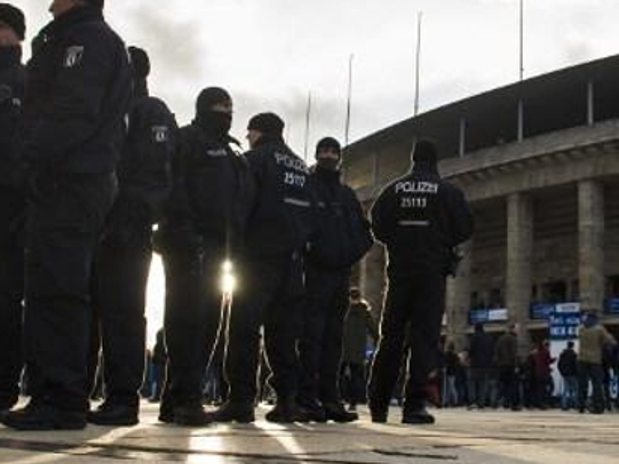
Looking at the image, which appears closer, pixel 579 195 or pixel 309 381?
pixel 309 381

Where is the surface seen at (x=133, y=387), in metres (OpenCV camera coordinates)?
(-0.85, 0.76, 4.64)

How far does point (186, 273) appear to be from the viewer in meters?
5.17

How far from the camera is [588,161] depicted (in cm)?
3124

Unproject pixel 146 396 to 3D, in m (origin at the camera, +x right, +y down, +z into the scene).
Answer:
(-3.58, 3.69, 21.24)

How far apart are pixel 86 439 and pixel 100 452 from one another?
663mm

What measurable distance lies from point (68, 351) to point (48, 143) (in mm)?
842

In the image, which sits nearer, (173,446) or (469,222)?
(173,446)

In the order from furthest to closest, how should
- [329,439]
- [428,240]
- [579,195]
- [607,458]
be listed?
[579,195] → [428,240] → [329,439] → [607,458]

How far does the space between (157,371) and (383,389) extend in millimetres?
13613

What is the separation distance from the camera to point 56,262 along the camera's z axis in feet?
12.5

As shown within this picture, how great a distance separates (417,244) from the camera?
246 inches

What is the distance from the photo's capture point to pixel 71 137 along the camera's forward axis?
3833 millimetres

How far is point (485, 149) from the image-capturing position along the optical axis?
34997mm

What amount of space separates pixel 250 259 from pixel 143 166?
923 millimetres

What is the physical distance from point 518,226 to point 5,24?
29.9m

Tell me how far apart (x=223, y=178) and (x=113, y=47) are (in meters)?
1.39

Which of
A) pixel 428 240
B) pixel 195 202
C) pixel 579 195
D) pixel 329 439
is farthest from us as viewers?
pixel 579 195

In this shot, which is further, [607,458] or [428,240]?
[428,240]

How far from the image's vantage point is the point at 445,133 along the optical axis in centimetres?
4101

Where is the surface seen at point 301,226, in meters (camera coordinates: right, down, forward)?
(-0.04, -0.03, 5.58)

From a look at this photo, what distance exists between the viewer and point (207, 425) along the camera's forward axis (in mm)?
4965

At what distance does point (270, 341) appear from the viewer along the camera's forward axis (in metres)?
5.62
